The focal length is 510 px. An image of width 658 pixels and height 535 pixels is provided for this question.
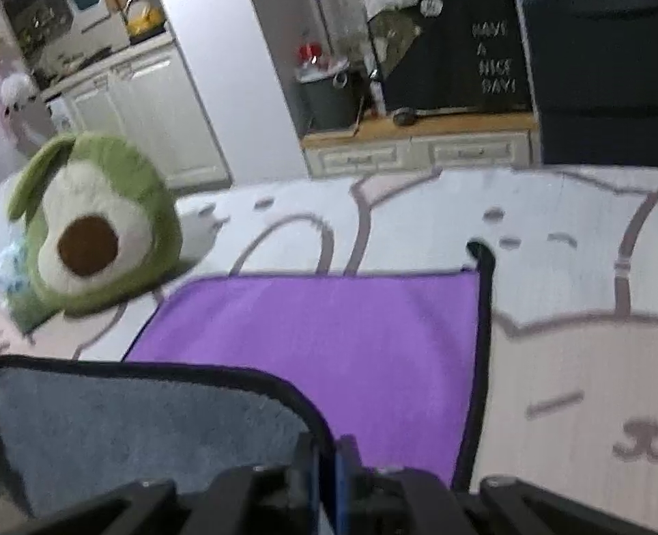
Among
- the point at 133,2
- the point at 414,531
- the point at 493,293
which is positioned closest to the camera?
the point at 414,531

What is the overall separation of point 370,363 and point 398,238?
0.15 metres

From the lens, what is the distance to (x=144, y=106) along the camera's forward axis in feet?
7.90

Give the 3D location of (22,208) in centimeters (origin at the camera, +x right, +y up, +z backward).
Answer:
(-32.7, 7.2, -47.3)

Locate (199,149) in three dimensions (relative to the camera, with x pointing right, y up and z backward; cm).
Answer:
(-65.6, 61.4, -250.0)

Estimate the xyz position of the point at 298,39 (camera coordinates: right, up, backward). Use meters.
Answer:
(-0.139, 1.071, -2.207)

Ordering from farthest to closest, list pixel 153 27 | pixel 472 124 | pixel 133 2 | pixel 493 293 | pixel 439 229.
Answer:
pixel 133 2 > pixel 153 27 > pixel 472 124 > pixel 439 229 > pixel 493 293

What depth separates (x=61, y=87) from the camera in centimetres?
248.7

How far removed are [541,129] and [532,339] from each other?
0.86 meters

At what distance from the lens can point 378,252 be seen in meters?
0.43

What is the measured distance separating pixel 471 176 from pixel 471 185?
0.057 ft

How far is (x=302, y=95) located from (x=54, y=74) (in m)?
1.80

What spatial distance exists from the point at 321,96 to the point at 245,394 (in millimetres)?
2138

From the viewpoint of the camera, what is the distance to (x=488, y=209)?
17.51 inches

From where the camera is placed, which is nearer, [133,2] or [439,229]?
[439,229]

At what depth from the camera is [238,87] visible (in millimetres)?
2168

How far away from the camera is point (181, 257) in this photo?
530 millimetres

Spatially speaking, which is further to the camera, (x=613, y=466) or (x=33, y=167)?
(x=33, y=167)

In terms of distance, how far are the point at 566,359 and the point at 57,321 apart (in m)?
0.50

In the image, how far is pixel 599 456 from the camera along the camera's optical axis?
22.6 cm

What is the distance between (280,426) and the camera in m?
0.15

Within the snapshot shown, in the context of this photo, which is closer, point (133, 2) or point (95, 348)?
point (95, 348)

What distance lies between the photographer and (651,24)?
78.6 centimetres
